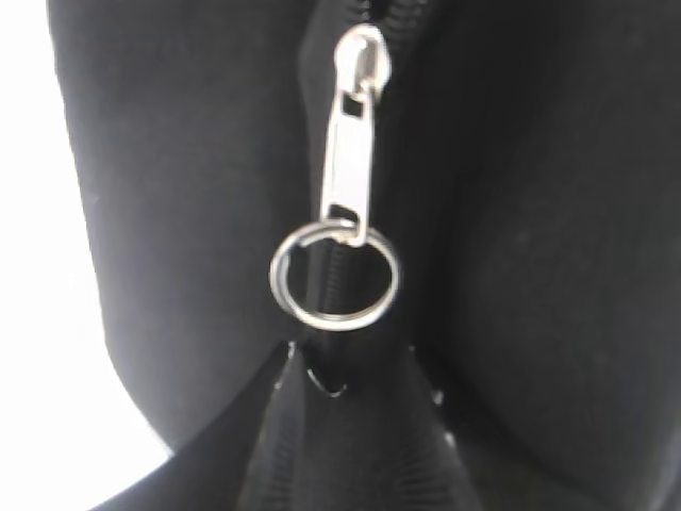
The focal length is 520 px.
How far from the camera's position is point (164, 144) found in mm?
136

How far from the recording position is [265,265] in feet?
0.442

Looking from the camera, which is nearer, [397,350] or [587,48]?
[587,48]

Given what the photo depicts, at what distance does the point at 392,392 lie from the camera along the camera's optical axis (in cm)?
11.2

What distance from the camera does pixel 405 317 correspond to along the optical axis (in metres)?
0.116

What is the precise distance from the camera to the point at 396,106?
9.9 centimetres

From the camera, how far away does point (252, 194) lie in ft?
0.435

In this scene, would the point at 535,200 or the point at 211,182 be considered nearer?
the point at 535,200

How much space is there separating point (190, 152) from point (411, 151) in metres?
0.060

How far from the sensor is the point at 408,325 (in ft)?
0.380

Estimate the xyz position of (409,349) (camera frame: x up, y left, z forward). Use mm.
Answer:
(-24, -14, 113)

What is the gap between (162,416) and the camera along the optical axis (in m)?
0.158

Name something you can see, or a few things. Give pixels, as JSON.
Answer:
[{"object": "split ring", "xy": [335, 279]}]

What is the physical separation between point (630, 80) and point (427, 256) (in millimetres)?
49

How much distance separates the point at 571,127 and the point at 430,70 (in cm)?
2.8

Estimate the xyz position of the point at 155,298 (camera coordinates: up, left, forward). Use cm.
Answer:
(-1.7, 5.4, 15.0)
